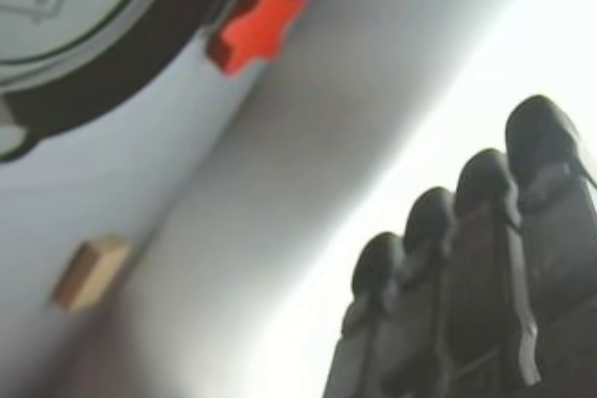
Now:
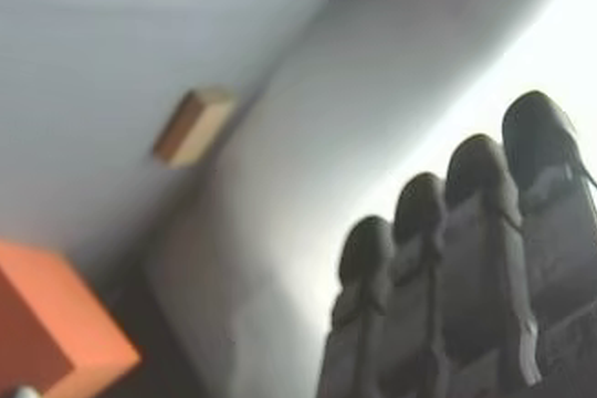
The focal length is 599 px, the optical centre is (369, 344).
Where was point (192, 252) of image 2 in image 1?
[101, 384]
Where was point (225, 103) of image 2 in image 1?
[120, 249]
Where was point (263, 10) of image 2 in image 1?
[148, 171]
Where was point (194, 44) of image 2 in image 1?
[82, 209]
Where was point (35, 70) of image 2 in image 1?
out of view
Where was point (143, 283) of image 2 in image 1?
out of view
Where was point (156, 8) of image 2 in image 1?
[40, 187]
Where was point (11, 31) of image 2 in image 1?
out of view
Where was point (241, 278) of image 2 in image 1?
out of view
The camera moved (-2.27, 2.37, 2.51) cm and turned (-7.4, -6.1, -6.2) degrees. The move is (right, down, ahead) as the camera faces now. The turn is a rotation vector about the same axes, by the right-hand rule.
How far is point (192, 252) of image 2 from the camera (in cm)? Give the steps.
Same point in image 1: (101, 384)
Lens distortion: small
Without the rotation = (101, 384) rotated by (7.4, 6.1, 6.2) degrees = (175, 282)
Parallax in y = 282 − 252 = 30 px
Pixels from centre = 282 − 344 = -62 px
Depth = (focal length × move down − pixels from centre × move ahead) ÷ parallax = (599 × 2.37 − (-62) × 2.51) ÷ 30 = (1419.63 − (-155.62)) ÷ 30 = 1575.25 ÷ 30 = 52.5 cm
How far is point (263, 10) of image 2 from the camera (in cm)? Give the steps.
Same point in image 1: (148, 171)
Lens distortion: small
Without the rotation = (148, 171) rotated by (7.4, 6.1, 6.2) degrees = (233, 70)
Parallax in y = 70 − 10 = 60 px
Pixels from centre = 70 − 344 = -274 px
Depth = (focal length × move down − pixels from centre × move ahead) ÷ parallax = (599 × 2.37 − (-274) × 2.51) ÷ 60 = (1419.63 − (-687.74)) ÷ 60 = 2107.37 ÷ 60 = 35.1 cm
